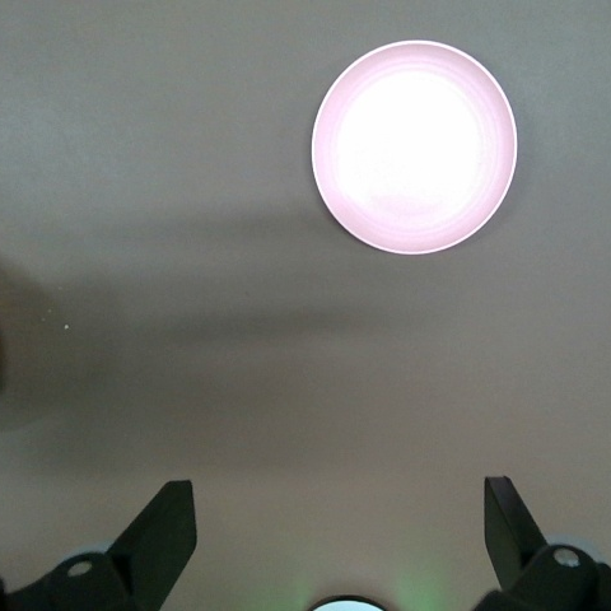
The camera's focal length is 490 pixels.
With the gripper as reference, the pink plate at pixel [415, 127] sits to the right.
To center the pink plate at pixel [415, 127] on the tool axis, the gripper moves 6 cm right and 20 cm up.
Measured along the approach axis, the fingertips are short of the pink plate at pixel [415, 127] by 34 cm.
